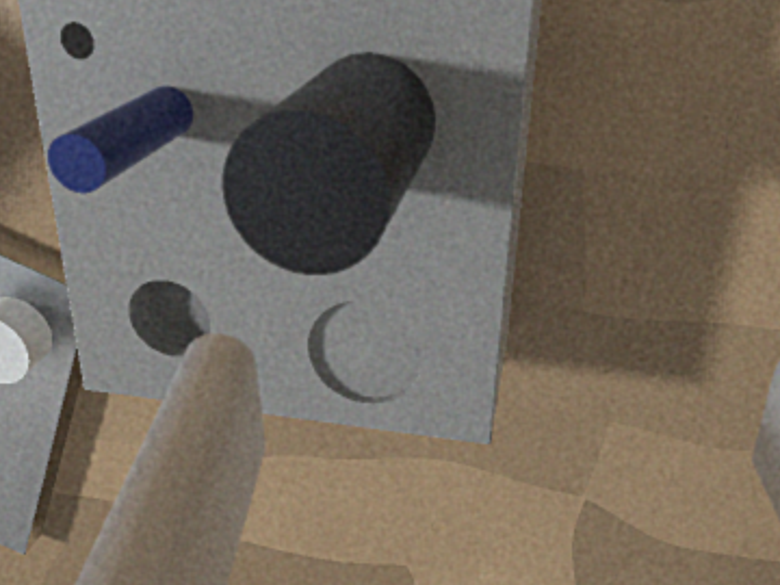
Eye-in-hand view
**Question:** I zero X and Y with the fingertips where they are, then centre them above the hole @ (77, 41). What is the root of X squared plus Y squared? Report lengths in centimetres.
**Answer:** approximately 11 centimetres

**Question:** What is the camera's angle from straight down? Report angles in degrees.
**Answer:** approximately 29°

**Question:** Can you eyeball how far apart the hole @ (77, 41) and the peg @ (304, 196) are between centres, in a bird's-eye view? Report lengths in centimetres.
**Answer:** approximately 7 centimetres

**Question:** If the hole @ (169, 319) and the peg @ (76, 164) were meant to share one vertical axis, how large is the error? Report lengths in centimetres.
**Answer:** approximately 6 centimetres

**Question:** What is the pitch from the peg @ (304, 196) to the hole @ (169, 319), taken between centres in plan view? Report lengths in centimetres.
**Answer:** approximately 8 centimetres

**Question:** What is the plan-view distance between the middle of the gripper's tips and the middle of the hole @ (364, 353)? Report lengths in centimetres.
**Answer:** approximately 6 centimetres

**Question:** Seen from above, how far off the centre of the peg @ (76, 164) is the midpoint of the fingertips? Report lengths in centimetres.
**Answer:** approximately 9 centimetres

